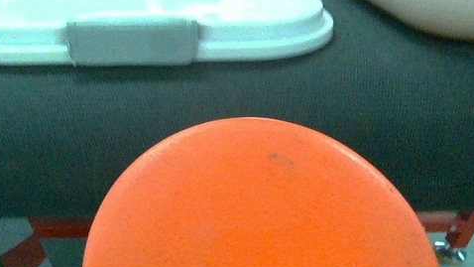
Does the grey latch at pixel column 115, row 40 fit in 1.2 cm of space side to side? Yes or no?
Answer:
No
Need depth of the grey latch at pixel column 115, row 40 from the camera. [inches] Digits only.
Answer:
7.6
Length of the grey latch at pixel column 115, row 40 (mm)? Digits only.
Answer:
64
